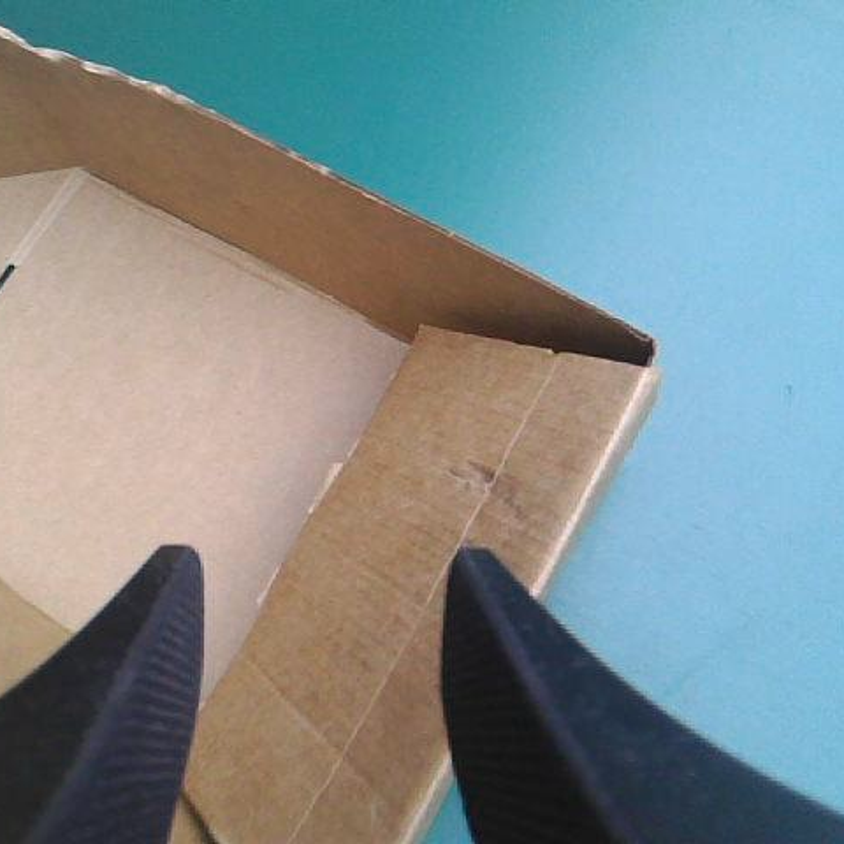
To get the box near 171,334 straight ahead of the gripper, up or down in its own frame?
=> down
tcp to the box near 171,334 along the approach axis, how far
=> ~0.260 metres
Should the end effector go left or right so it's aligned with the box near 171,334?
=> left
